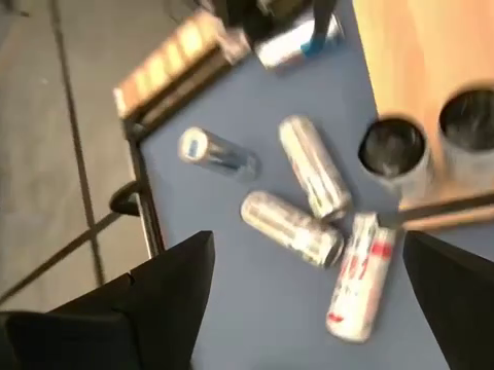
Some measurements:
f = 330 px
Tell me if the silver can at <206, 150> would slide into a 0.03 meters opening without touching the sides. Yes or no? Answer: no
